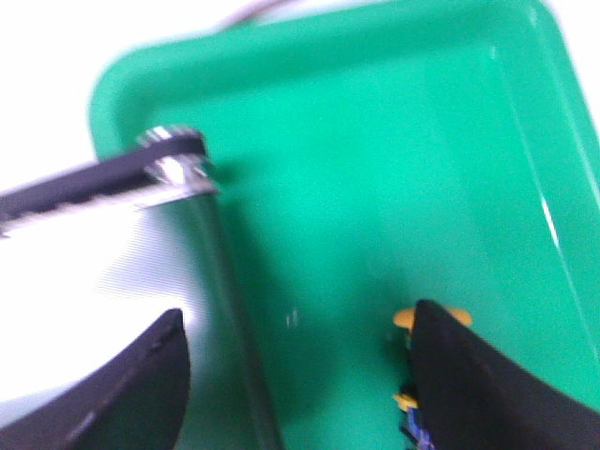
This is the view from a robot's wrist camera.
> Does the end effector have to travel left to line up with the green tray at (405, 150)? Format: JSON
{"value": false}
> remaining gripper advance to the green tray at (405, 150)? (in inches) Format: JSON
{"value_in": 6.8}
